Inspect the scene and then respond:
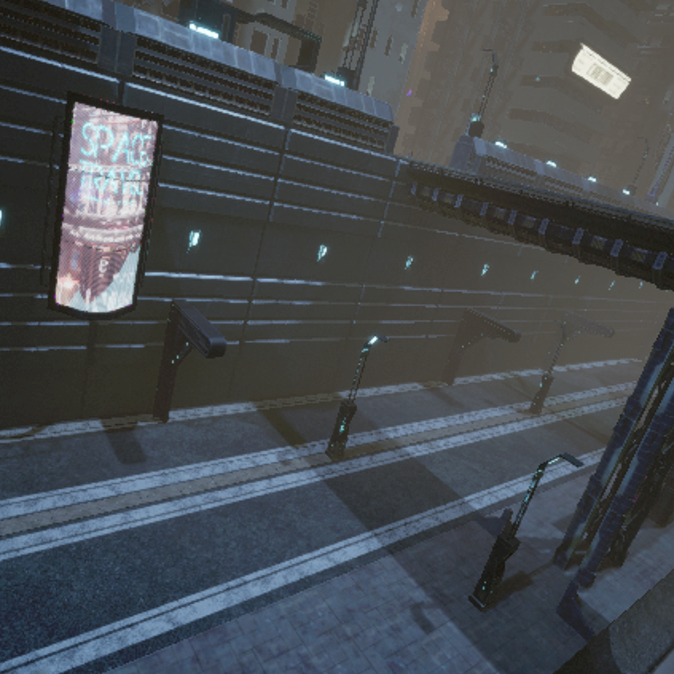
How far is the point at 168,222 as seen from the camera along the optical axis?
58.3 feet

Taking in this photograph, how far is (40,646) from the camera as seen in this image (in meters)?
11.4

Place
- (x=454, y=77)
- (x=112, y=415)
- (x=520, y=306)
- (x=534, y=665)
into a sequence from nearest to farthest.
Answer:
(x=534, y=665), (x=112, y=415), (x=520, y=306), (x=454, y=77)

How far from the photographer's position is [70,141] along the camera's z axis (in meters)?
14.4

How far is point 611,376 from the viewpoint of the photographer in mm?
42762

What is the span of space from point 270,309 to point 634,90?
61.4 m

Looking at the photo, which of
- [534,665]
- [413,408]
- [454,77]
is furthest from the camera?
[454,77]

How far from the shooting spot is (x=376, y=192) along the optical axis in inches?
888

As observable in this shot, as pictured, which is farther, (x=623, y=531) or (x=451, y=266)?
(x=451, y=266)

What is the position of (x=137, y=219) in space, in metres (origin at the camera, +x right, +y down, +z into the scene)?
(-6.80, -4.06, 17.10)

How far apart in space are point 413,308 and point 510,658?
1670 cm

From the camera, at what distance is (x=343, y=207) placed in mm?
21827

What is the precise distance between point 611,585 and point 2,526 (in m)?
19.3

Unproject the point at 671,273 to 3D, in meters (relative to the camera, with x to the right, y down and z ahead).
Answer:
(10.16, -1.98, 15.57)

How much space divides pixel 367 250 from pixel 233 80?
385 inches

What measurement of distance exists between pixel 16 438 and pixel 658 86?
69533mm

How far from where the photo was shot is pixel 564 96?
46178mm

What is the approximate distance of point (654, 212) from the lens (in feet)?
138

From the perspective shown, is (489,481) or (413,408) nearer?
(489,481)

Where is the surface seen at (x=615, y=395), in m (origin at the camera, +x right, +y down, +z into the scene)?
(20.54, 4.24, 38.22)

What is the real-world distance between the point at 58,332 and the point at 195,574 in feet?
29.6

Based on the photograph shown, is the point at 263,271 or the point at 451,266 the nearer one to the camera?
the point at 263,271

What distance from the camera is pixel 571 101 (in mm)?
47040
